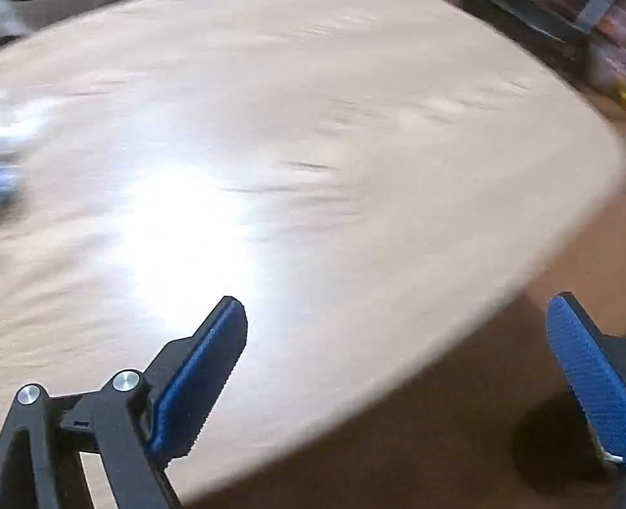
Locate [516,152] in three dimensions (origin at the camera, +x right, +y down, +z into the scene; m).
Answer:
(0.160, -0.079, 0.275)

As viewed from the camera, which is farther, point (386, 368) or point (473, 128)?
point (473, 128)

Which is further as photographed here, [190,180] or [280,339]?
[190,180]

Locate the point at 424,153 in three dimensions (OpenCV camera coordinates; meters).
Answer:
(0.079, -0.072, 0.268)

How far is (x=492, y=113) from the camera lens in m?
0.301

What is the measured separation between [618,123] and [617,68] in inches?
8.95

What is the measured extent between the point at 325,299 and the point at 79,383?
0.142 m

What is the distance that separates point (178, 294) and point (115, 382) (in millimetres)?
128

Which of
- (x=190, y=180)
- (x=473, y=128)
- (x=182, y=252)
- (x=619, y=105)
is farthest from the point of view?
(x=619, y=105)

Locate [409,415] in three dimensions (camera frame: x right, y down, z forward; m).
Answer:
(0.141, 0.263, 0.582)

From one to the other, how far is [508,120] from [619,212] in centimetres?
83.8

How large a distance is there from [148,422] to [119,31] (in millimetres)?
448

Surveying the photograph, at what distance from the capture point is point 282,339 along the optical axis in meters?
0.193

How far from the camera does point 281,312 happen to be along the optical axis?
20.0 centimetres

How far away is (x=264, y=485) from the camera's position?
1.706 feet

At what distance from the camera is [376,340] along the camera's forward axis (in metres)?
0.193

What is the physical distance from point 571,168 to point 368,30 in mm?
259

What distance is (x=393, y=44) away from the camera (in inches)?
14.11

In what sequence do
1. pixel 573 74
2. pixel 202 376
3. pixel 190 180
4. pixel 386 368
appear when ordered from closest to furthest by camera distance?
pixel 202 376, pixel 386 368, pixel 190 180, pixel 573 74

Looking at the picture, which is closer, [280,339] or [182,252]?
[280,339]

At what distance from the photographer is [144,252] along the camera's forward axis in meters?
0.215

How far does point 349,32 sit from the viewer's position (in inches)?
14.50

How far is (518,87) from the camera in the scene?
33.1 centimetres
